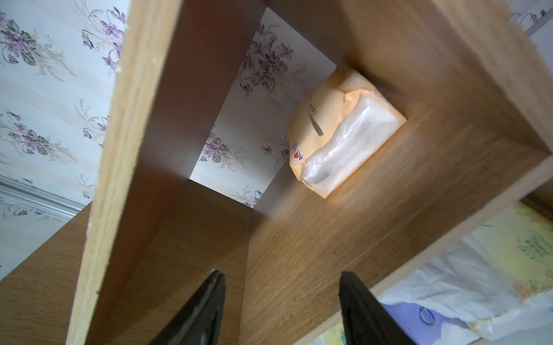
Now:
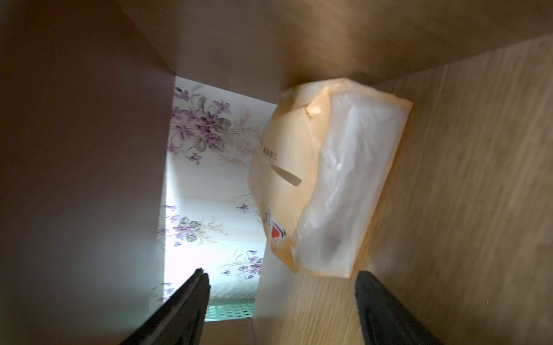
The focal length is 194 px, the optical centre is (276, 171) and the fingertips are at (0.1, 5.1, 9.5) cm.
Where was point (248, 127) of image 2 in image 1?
[300, 78]
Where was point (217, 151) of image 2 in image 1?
[266, 90]
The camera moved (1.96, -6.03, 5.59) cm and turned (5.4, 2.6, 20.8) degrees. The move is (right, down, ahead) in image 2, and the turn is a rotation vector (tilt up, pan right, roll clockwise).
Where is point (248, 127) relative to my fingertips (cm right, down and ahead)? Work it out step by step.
Same point in image 1: (300, 78)
Lens distortion: small, but non-square pixels can throw off triangulation
Estimated depth: about 31.4 cm
Right of the camera: about -4.7 cm
Down from the camera: about -6.7 cm
Offset = (right, down, depth) - fingertips = (-4.7, -6.7, 31.4) - (0.1, 5.1, 9.5) = (-4.8, -11.8, 21.9) cm
If I closed now, would that point be between the fingertips? no
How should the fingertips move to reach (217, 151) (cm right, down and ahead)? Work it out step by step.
Same point in image 1: (266, 90)
Lens distortion: small, but non-square pixels can throw off triangulation
Estimated depth: about 32.6 cm
Right of the camera: about -10.0 cm
Down from the camera: about -3.1 cm
Offset = (right, down, depth) - fingertips = (-10.0, -3.1, 32.6) - (0.1, 5.1, 9.5) = (-10.1, -8.2, 23.1) cm
If I closed now, would that point be between the fingertips? no
